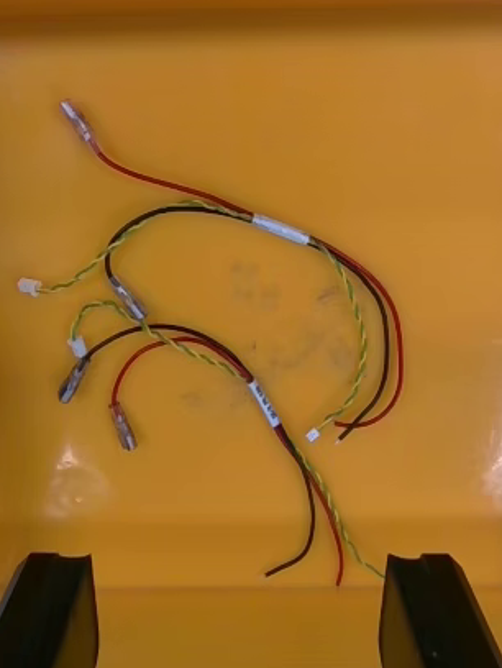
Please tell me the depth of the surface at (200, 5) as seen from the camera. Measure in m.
It's about 0.210 meters away.

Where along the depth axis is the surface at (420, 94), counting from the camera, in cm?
It's roughly 23.1 centimeters from the lens.

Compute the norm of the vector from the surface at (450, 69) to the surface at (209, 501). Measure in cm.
I'd say 21.2 centimeters.

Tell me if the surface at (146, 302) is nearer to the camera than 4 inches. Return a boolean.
false

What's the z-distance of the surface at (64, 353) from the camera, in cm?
Depth: 27.6 centimeters.

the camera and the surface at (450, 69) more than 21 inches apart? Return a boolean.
false

